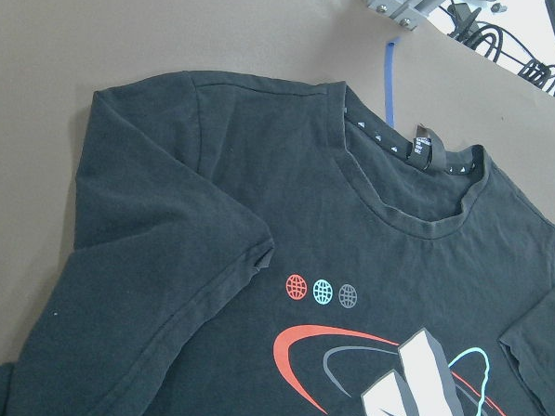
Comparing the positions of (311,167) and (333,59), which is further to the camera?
(333,59)

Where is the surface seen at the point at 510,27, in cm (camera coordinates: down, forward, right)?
(-34.2, 82.6, 44.1)

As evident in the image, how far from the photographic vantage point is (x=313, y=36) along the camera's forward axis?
386 mm

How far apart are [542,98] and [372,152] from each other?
0.352 m

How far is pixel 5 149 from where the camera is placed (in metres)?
0.237

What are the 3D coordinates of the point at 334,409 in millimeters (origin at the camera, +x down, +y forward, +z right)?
(140, 298, 39)

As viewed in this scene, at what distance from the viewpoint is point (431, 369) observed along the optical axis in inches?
13.88

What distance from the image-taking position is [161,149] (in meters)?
0.274

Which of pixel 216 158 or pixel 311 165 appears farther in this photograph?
pixel 311 165

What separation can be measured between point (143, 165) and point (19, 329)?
0.112 meters

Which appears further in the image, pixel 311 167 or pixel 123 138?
pixel 311 167

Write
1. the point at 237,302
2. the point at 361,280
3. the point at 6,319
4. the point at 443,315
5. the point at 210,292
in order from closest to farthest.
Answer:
1. the point at 6,319
2. the point at 210,292
3. the point at 237,302
4. the point at 361,280
5. the point at 443,315

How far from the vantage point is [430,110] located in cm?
44.7

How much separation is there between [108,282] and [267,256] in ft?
0.343

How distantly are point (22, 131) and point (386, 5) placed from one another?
1.130ft

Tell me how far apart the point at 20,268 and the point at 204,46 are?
0.199 metres

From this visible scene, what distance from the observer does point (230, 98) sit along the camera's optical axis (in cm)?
31.4

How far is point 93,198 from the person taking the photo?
24.7 cm

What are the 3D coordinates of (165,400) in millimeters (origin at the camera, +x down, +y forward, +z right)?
(110, 244, -64)

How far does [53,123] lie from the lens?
0.255 metres

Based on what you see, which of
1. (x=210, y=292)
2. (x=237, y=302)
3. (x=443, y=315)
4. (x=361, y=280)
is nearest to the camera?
(x=210, y=292)

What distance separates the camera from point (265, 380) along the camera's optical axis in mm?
277

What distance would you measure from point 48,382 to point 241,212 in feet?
0.459
